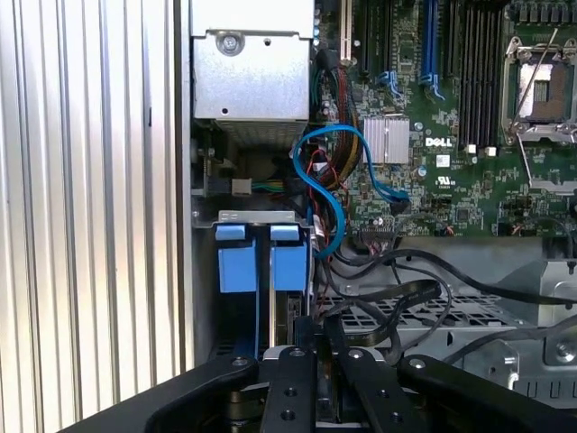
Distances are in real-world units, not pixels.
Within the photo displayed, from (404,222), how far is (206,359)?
0.22 meters

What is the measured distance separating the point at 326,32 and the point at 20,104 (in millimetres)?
297

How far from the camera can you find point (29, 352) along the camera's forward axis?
1.153 ft

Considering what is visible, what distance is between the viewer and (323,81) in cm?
30.8

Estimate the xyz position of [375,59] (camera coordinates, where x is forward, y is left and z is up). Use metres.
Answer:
(0.334, -0.082, 0.153)

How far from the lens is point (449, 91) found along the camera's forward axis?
34.1cm

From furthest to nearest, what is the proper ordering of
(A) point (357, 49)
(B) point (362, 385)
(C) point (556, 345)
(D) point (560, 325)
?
(A) point (357, 49) → (C) point (556, 345) → (D) point (560, 325) → (B) point (362, 385)

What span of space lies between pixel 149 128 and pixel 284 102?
0.665ft

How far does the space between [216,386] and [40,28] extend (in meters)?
0.39

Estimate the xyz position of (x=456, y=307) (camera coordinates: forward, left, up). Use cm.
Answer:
(33.1, -15.8, -8.0)

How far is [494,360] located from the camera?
24.1cm

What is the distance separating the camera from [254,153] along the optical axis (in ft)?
1.09

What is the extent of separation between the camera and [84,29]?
0.33m

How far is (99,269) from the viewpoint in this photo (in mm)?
351

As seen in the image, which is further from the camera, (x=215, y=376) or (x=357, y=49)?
(x=357, y=49)

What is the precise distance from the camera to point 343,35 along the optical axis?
322 mm

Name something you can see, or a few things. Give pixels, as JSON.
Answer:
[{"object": "blue cable", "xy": [337, 214]}, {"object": "disk", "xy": [288, 317]}]

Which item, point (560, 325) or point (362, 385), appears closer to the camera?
point (362, 385)
